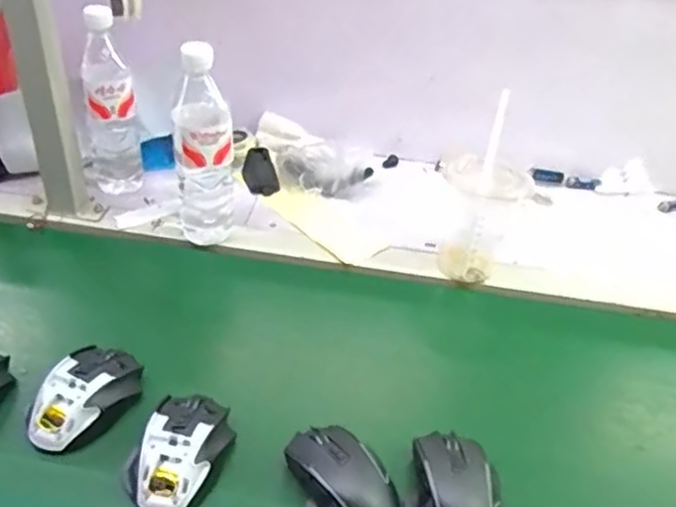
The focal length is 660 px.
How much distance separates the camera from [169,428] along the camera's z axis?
0.534 metres

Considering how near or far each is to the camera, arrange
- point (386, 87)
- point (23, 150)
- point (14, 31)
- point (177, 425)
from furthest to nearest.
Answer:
point (386, 87), point (23, 150), point (14, 31), point (177, 425)

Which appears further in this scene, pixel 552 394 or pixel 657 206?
pixel 657 206

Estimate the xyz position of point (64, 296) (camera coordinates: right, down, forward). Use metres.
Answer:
(-0.315, 0.050, 0.742)

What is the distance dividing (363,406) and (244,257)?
23.1 cm

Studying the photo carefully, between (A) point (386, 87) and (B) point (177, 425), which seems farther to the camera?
(A) point (386, 87)

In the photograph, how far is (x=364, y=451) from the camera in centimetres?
54.0

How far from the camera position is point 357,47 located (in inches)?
37.12

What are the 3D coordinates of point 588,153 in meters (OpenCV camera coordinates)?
(0.353, -0.139, 0.986)

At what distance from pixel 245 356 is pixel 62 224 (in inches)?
11.16

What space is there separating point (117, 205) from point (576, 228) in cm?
61.0

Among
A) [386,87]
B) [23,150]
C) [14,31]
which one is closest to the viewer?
[14,31]

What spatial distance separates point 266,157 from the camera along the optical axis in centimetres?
93.7

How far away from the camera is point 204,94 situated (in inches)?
27.72

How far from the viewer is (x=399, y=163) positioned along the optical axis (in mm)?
1010

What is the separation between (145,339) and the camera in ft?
2.499

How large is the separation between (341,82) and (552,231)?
35.7 centimetres

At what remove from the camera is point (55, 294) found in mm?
739

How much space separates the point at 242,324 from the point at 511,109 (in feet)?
1.582

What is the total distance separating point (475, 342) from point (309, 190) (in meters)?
0.300

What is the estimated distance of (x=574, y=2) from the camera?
0.875m

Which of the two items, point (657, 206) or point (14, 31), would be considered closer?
point (14, 31)

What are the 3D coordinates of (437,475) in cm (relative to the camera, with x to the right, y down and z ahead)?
(7.8, 17.7, 51.7)
